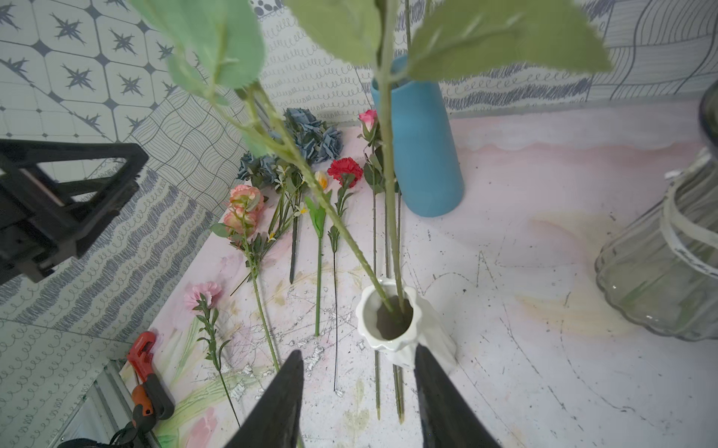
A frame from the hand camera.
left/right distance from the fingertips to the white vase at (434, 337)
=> right: 64 mm
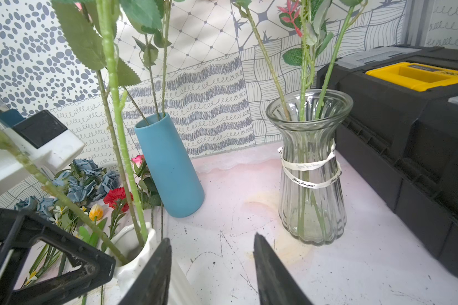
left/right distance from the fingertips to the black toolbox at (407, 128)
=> right: 251 mm
